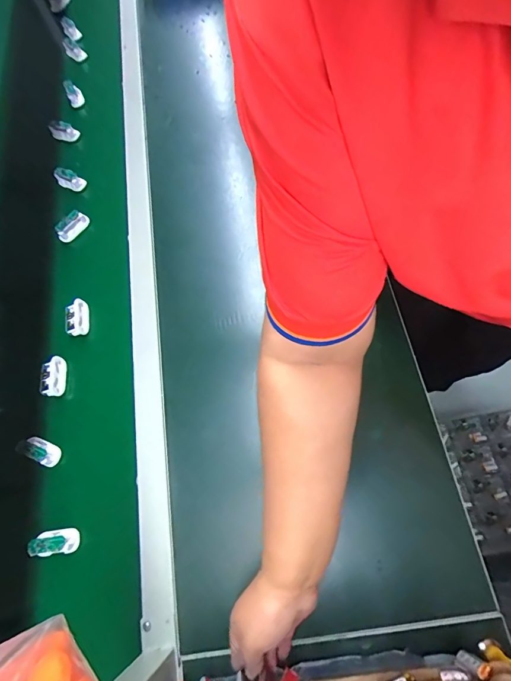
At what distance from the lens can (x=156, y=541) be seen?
474mm

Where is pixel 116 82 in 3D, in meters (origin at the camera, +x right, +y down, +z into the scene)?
(-0.358, -0.664, 0.969)

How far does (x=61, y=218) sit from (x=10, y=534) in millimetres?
573

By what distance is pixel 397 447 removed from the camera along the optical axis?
0.468 m

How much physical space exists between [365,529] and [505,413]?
775mm

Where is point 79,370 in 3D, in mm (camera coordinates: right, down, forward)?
(-274, 47, 584)

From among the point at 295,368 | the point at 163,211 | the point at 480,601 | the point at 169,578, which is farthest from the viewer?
the point at 163,211

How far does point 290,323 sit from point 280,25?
0.181m

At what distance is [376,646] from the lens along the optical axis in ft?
1.306

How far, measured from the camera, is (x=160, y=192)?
2.346 feet

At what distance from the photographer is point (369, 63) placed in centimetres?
16.6

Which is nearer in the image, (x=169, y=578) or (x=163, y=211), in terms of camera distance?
(x=169, y=578)

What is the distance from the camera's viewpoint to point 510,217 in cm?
20.6

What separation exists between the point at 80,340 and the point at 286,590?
453mm

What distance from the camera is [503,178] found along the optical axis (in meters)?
0.193

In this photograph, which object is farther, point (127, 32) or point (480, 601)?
point (127, 32)

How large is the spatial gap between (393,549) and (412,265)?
346 mm

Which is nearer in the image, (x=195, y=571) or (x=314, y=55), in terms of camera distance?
(x=314, y=55)

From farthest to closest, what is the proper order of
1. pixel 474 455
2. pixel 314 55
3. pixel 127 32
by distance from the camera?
1. pixel 474 455
2. pixel 127 32
3. pixel 314 55

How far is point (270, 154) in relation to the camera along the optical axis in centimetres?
23.0

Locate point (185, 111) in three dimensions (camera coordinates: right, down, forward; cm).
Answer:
(-15.0, -49.0, 80.6)

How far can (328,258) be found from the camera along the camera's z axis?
256 mm
